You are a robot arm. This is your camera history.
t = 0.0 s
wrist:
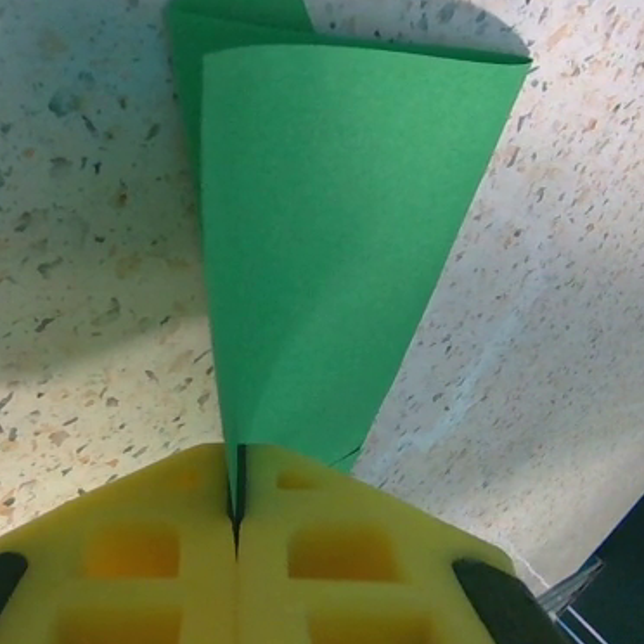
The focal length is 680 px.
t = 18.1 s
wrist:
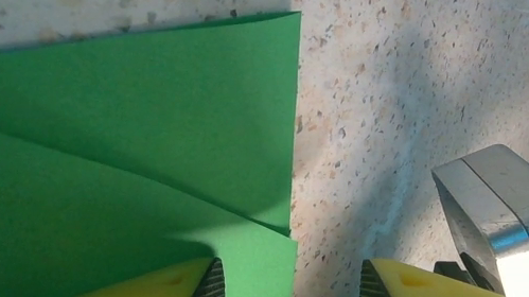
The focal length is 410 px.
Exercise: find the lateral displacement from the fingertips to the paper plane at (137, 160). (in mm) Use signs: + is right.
-26
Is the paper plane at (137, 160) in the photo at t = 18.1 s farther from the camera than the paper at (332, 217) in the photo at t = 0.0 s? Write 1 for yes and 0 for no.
0
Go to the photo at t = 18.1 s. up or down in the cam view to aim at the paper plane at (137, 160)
up
